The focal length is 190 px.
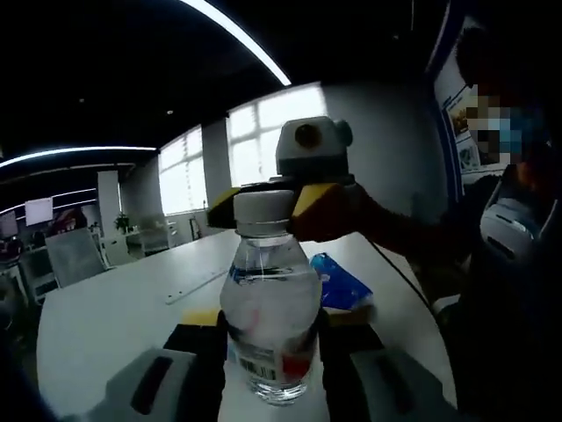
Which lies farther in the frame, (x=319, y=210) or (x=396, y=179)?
(x=396, y=179)

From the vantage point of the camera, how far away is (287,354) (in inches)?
3.12

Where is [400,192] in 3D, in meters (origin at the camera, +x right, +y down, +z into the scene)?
(1.574, -0.384, 1.993)

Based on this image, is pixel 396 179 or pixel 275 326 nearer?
pixel 275 326

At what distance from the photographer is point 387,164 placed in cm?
200.1

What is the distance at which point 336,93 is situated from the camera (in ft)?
6.845

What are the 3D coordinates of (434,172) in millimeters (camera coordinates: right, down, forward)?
(2029, -652, 1717)

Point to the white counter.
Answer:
(114,308)

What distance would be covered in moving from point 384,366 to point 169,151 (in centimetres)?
501.2

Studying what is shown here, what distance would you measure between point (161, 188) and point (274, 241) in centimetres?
518.7

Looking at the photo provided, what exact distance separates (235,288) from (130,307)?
0.490 m

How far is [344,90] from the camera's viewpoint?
2.021 m

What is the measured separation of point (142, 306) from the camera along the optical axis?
353 millimetres

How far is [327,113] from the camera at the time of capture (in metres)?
2.233

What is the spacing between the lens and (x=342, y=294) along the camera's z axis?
0.288m

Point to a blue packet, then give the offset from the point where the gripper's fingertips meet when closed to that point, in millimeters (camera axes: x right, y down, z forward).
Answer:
(341, 283), offset (113, 56, 178)

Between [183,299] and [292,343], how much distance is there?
0.433 meters

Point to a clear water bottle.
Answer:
[269, 321]

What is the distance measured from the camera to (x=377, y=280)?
0.393 metres

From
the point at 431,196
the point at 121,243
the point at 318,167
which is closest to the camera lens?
the point at 318,167
